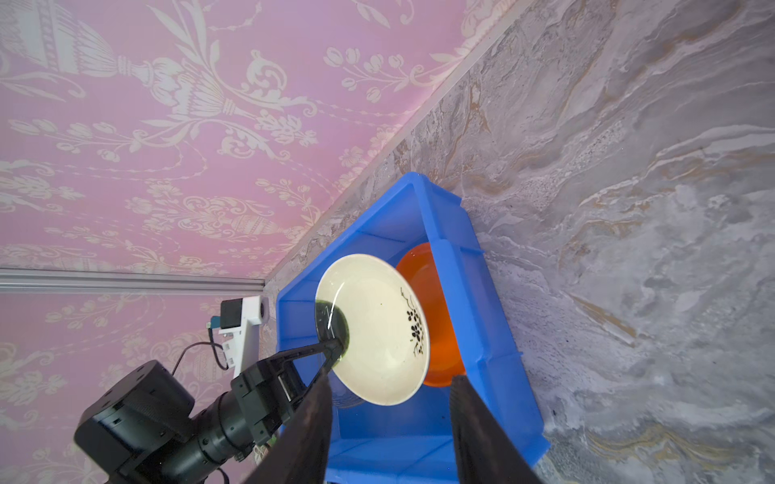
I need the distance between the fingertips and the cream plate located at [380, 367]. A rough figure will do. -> 23cm, roughly.
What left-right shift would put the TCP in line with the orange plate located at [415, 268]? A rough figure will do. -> My estimate is 4cm to the right.
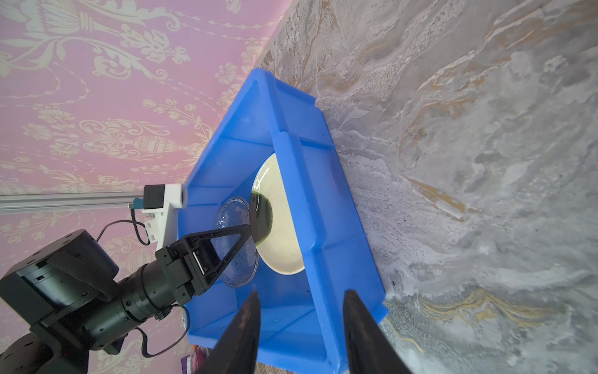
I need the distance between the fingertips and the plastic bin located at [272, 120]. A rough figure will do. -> 13cm, roughly.
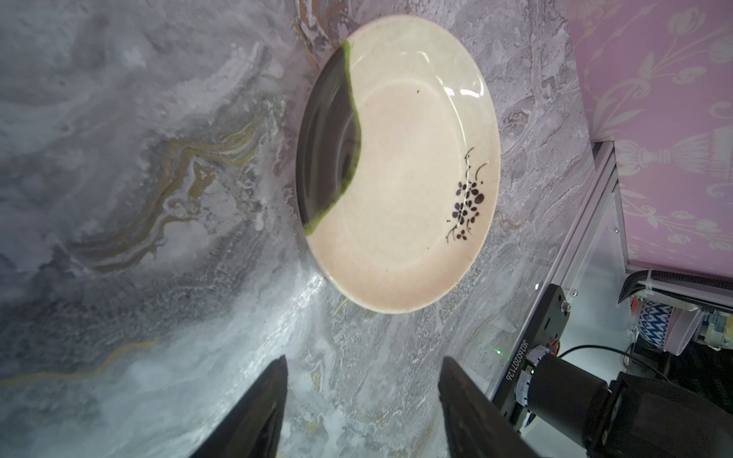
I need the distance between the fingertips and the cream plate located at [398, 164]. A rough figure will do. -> 11cm, roughly.
